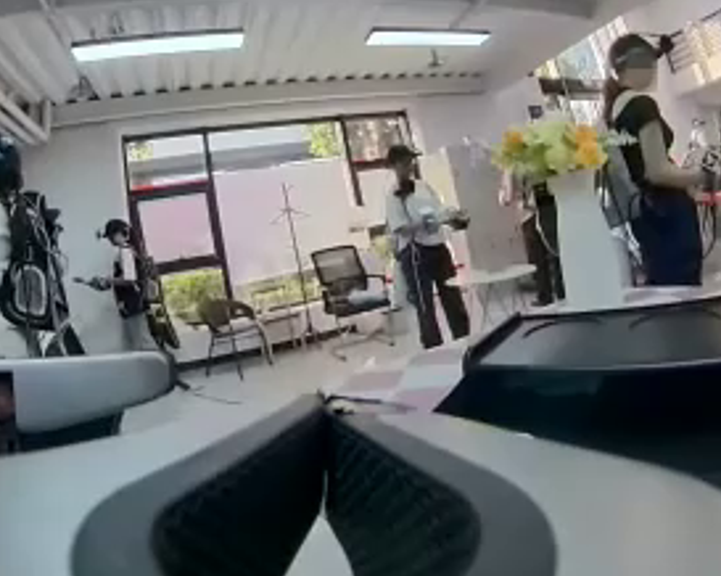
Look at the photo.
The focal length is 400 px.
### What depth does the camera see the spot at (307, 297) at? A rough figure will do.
14 feet

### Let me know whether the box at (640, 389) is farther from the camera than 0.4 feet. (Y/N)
Y

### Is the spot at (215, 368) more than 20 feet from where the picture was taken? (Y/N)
N

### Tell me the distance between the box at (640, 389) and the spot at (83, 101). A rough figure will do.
16 feet

